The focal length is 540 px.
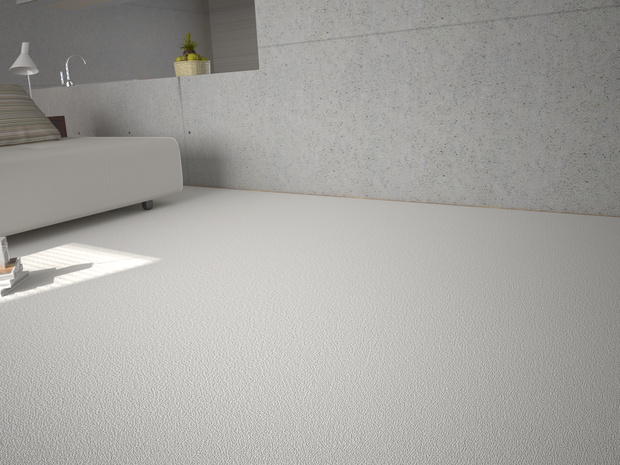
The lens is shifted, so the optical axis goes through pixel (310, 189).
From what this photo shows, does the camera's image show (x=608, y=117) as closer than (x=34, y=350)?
No

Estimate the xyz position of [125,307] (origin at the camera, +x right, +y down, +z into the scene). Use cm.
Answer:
(-75, 48, 217)

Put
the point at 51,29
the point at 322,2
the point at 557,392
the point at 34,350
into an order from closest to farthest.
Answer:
1. the point at 557,392
2. the point at 34,350
3. the point at 322,2
4. the point at 51,29

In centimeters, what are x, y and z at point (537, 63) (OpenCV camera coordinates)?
(137, -76, 322)

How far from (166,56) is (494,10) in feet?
22.6

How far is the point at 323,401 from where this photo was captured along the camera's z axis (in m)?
1.44

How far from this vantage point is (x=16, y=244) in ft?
10.6

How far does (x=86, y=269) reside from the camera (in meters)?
2.68

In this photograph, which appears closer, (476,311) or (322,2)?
(476,311)

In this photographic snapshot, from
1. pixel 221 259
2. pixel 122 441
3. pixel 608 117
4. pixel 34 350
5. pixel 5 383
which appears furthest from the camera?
pixel 608 117

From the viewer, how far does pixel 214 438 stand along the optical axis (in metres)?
1.31

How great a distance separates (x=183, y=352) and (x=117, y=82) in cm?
424

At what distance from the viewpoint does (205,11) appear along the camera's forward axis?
32.1 feet

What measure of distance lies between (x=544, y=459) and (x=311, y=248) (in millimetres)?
1759

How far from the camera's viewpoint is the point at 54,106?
6041 mm

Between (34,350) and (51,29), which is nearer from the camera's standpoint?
(34,350)

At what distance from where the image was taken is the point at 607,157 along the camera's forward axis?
3104 mm

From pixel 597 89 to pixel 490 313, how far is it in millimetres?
1836

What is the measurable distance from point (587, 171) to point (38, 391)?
300cm

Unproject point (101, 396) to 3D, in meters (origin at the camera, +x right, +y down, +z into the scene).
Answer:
(-0.59, 0.59, 1.52)

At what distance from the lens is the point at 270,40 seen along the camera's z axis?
4.25m

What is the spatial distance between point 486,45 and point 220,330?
8.13 feet

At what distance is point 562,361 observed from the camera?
1572mm
